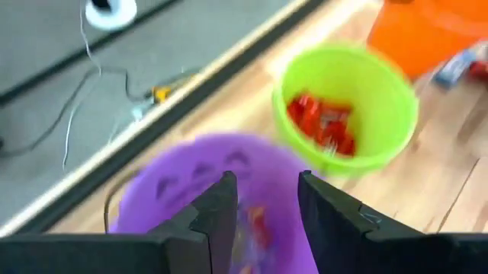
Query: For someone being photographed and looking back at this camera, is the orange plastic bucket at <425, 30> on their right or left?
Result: Left.
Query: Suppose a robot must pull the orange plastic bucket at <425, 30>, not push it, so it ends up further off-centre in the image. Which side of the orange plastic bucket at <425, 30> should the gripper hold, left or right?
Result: Right.
